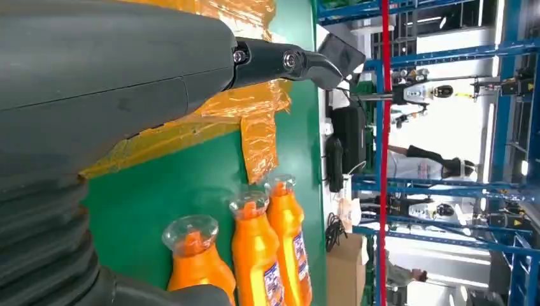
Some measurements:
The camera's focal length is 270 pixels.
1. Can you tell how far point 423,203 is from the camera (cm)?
352.7 centimetres.
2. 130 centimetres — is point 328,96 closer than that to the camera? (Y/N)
Y.
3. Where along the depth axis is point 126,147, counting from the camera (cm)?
26.8 centimetres.
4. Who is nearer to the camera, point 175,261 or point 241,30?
Point 175,261.
